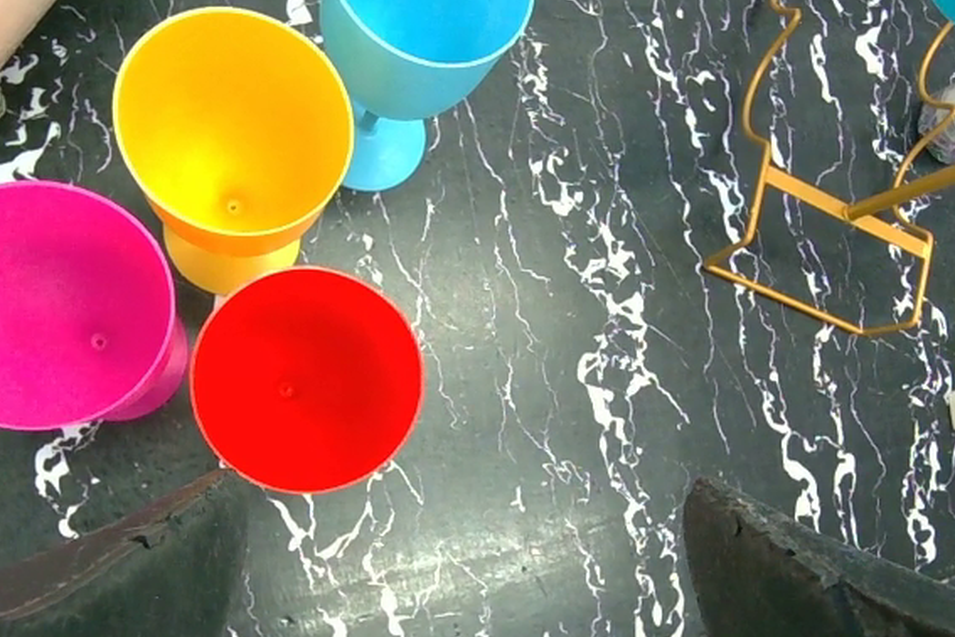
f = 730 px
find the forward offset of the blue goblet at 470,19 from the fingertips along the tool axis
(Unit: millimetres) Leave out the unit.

261

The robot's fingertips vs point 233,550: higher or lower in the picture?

higher

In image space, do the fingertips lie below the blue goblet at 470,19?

yes

